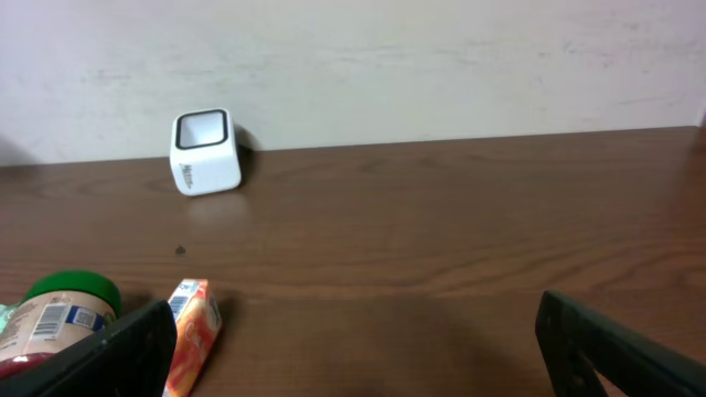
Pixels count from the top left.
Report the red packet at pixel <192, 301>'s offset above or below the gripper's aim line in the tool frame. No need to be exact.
down 0.10m
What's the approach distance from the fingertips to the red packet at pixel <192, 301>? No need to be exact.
0.13m
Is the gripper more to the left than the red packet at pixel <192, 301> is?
no
